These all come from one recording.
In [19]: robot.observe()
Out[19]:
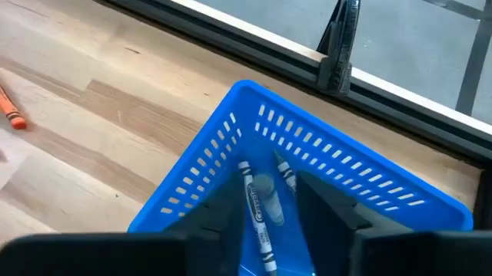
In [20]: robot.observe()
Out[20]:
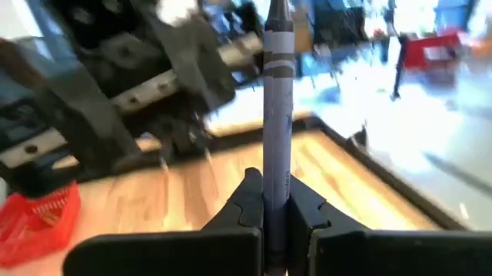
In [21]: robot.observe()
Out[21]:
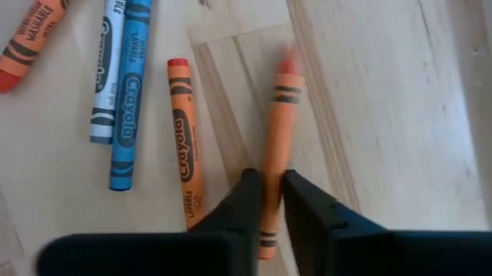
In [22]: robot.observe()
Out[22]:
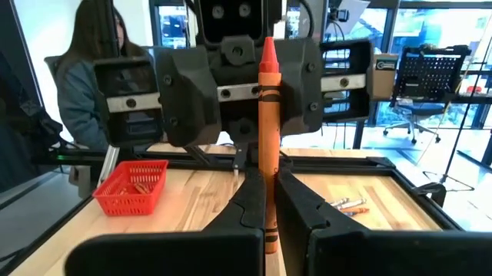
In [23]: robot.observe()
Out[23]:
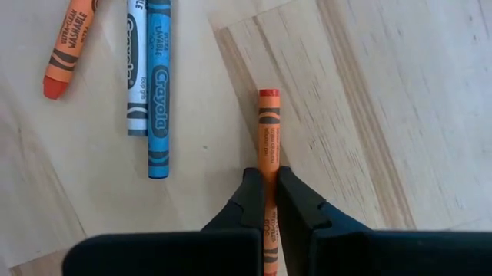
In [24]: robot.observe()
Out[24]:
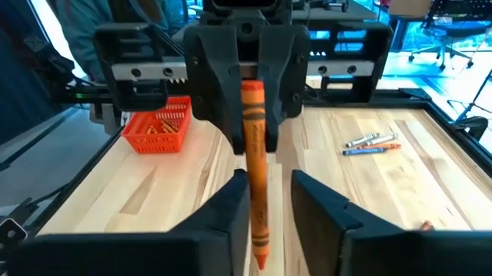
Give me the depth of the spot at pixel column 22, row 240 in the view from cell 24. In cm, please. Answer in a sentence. The camera is separated from the spot at pixel column 22, row 240 in the view from cell 24 by 34 cm.
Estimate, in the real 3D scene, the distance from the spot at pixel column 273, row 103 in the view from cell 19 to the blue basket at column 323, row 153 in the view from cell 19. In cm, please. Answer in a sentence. The spot at pixel column 273, row 103 in the view from cell 19 and the blue basket at column 323, row 153 in the view from cell 19 sit about 5 cm from each other.
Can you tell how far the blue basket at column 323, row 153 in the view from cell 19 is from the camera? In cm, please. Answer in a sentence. The depth of the blue basket at column 323, row 153 in the view from cell 19 is 17 cm.
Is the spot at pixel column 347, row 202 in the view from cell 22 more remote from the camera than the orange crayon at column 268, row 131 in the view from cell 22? Yes.
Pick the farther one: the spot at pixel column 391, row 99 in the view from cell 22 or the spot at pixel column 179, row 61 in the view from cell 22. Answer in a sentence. Of the spot at pixel column 391, row 99 in the view from cell 22 and the spot at pixel column 179, row 61 in the view from cell 22, the one sitting further away is the spot at pixel column 391, row 99 in the view from cell 22.
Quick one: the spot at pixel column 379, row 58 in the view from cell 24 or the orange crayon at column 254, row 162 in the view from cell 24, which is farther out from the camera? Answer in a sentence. Of the pair the orange crayon at column 254, row 162 in the view from cell 24 and the spot at pixel column 379, row 58 in the view from cell 24, the one farther out is the spot at pixel column 379, row 58 in the view from cell 24.
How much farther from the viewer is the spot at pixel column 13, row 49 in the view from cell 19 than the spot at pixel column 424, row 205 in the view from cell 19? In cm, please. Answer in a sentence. Relative to the camera, the spot at pixel column 13, row 49 in the view from cell 19 is deeper than the spot at pixel column 424, row 205 in the view from cell 19 by 7 cm.
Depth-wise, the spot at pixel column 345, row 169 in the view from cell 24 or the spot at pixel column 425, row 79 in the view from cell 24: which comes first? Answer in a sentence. Looking at the spot at pixel column 345, row 169 in the view from cell 24 and the spot at pixel column 425, row 79 in the view from cell 24, the camera sits closer to the spot at pixel column 345, row 169 in the view from cell 24.
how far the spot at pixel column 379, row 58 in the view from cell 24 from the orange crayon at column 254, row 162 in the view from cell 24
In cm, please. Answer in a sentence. The Euclidean distance from the spot at pixel column 379, row 58 in the view from cell 24 to the orange crayon at column 254, row 162 in the view from cell 24 measures 12 cm.
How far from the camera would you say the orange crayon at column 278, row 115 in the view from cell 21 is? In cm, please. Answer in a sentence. The depth at the orange crayon at column 278, row 115 in the view from cell 21 is 10 cm.
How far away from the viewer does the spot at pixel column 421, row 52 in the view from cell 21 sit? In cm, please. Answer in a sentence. The spot at pixel column 421, row 52 in the view from cell 21 is at a depth of 11 cm.
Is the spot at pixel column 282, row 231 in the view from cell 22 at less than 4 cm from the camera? No.
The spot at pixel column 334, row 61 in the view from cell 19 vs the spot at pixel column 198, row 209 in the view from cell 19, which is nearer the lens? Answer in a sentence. Of the spot at pixel column 198, row 209 in the view from cell 19 and the spot at pixel column 334, row 61 in the view from cell 19, the one nearer the lens is the spot at pixel column 198, row 209 in the view from cell 19.
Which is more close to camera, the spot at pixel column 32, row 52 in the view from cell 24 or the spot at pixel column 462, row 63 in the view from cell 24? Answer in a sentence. Measured from the camera, the closer of the spot at pixel column 32, row 52 in the view from cell 24 and the spot at pixel column 462, row 63 in the view from cell 24 is the spot at pixel column 32, row 52 in the view from cell 24.
